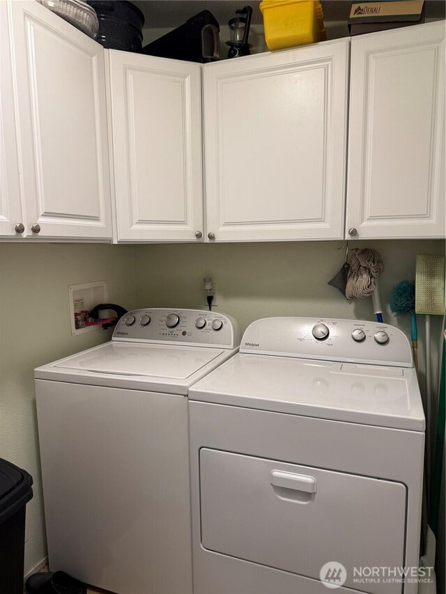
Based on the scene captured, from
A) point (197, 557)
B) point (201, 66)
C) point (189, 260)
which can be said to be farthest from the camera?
point (189, 260)

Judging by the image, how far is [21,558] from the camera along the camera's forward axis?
124cm

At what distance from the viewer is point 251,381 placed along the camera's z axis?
1.39m

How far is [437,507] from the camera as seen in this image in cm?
154

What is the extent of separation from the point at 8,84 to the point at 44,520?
5.28 ft

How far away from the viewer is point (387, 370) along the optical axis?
4.91 ft

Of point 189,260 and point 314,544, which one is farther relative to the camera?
point 189,260

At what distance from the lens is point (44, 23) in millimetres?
1235

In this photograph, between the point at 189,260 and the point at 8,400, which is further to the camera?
the point at 189,260

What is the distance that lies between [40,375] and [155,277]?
88 centimetres

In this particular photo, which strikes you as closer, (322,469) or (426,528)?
(322,469)

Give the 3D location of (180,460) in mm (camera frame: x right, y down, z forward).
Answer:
(-140, 546, 1360)

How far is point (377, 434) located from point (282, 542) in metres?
0.47

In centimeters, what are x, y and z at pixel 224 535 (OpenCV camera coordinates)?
(0, 78, 133)

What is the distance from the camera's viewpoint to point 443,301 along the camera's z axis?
1615mm

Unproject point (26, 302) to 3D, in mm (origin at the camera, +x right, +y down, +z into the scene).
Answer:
(-763, 22, 1583)

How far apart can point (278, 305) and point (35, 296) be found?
1074mm

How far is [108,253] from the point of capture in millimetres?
2055

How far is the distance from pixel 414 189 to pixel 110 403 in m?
1.28

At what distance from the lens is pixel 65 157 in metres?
1.35

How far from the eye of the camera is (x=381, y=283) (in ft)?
5.90

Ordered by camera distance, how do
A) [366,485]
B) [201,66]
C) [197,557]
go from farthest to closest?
[201,66] → [197,557] → [366,485]

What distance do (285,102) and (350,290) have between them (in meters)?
0.81
